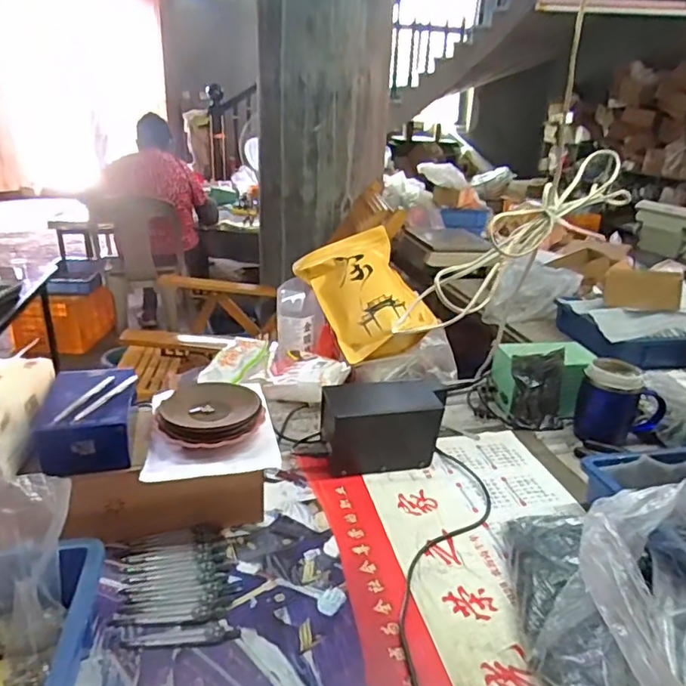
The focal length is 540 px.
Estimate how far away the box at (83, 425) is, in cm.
63.8
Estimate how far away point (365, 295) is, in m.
1.09
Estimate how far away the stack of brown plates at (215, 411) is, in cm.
66.8
